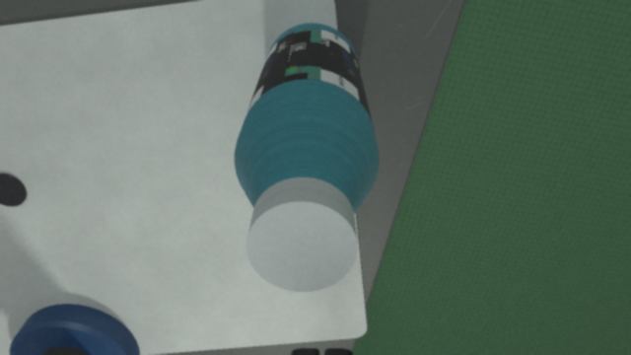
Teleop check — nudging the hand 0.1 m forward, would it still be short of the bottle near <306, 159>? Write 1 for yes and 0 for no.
0
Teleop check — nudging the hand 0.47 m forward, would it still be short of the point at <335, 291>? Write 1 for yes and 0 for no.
0
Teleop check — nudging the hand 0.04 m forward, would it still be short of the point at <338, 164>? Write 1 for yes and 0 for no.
1
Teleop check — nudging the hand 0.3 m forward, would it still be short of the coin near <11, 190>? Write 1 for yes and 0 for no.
0
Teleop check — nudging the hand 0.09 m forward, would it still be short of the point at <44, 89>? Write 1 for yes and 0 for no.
1
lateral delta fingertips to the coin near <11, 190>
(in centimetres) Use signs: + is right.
-19.7
